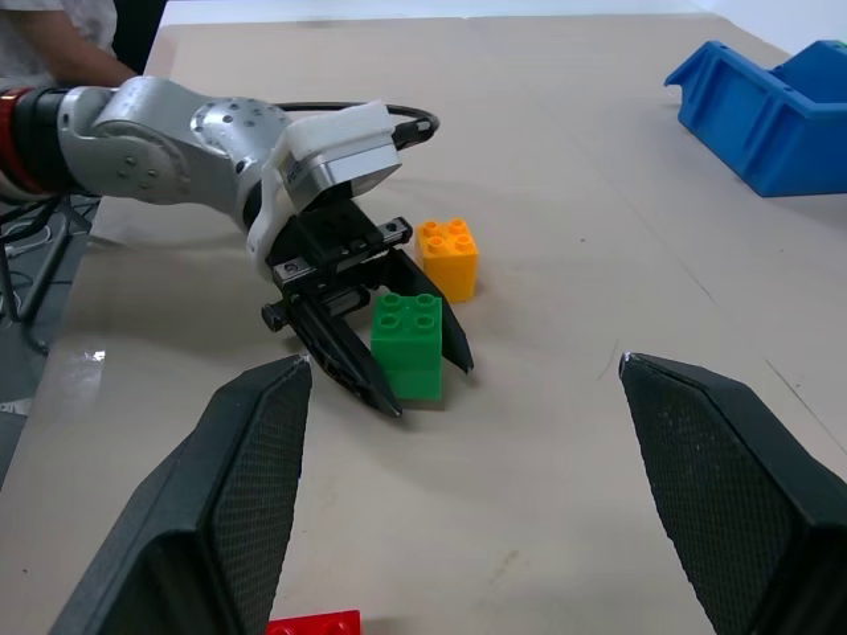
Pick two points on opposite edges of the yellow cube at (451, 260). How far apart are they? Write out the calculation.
Real size: about 3.0 cm
Opposite edges: (417, 260), (478, 260)
Apparent size = 478 - 417 = 61 px
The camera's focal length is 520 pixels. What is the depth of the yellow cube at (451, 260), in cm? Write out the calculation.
Distance from the camera = focal length * real size / apparent size = 520 * 3.0 / 61 = 25.6 cm
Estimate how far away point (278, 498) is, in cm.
7.8
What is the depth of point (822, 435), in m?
0.22
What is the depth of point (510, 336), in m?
0.26
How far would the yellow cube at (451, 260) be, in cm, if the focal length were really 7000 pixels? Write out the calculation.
Distance from the camera = focal length * real size / apparent size = 7000 * 3.0 / 61 = 344.3 cm
